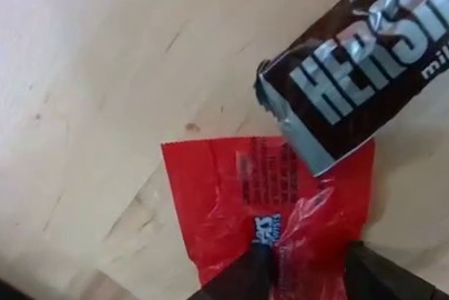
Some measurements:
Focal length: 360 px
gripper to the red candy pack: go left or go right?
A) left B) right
A) left
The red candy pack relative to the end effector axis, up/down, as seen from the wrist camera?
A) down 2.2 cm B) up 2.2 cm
B) up 2.2 cm
